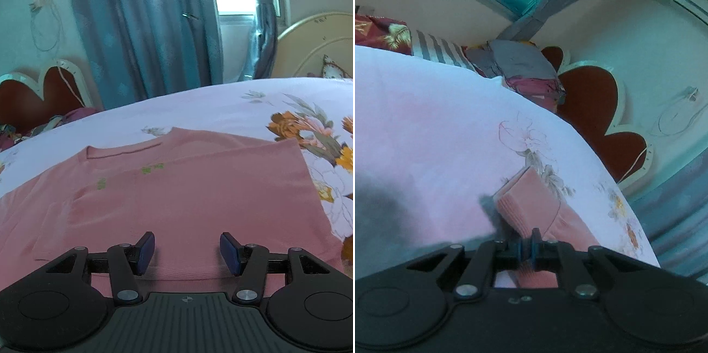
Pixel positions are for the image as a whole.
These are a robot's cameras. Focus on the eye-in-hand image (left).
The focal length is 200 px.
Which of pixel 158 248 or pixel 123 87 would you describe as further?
pixel 123 87

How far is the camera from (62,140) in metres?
0.448

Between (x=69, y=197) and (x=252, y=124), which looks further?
(x=252, y=124)

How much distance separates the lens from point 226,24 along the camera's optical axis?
98.0 centimetres

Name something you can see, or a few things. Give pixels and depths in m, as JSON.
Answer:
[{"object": "bed", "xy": [214, 108], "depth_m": 0.386}]

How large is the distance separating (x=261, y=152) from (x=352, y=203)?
0.480 feet

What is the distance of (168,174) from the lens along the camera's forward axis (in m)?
0.268

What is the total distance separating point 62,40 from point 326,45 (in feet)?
5.968

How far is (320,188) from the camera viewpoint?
0.207 metres

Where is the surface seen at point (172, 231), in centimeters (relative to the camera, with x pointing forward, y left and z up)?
(20.4, 0.5, -5.7)

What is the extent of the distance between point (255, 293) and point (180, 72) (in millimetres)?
1299

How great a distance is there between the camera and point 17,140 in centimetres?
118.1

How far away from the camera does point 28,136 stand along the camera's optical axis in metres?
1.218

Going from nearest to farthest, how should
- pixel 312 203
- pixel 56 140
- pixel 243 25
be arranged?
pixel 312 203, pixel 56 140, pixel 243 25

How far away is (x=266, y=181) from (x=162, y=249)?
14.3cm

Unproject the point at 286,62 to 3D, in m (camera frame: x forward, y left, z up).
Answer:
(1.045, -0.709, 0.771)

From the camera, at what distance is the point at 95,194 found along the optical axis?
10.63 inches

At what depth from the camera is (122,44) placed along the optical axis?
1.004 meters
